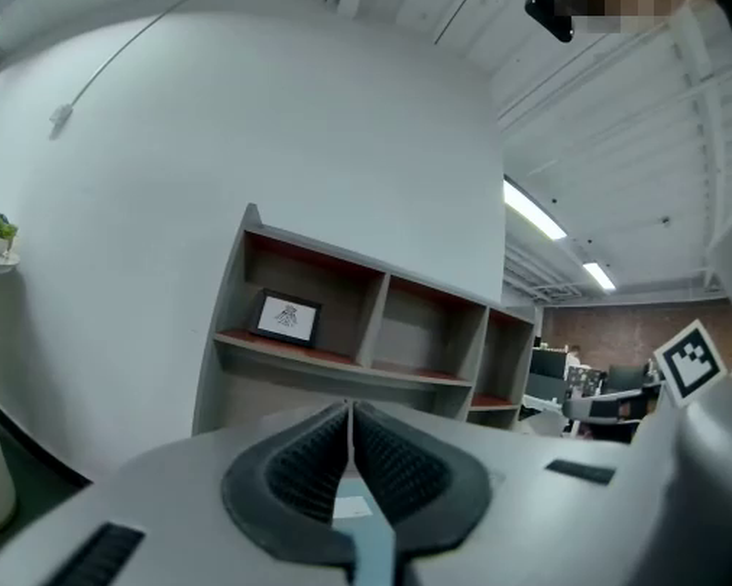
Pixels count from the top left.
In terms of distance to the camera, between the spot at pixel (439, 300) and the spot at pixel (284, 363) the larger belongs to the spot at pixel (439, 300).
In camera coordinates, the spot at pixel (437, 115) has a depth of 0.79 metres.
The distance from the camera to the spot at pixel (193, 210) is 0.45 metres.
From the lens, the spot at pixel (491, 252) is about 0.79 metres away.
